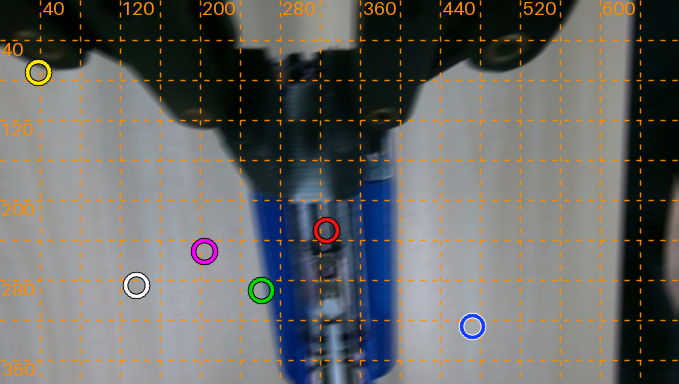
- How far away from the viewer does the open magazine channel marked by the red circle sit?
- It's roughly 5.0 in from the lens.
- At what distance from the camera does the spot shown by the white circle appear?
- The depth is 6.0 in.
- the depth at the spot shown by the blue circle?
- I'd estimate 6.2 in.
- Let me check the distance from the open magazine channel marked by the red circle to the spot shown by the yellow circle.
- 5.3 in or so.
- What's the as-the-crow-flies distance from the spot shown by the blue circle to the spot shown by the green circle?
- Around 3.8 in, point to point.
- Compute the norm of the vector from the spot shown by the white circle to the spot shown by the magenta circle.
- It comes to 1.3 in.
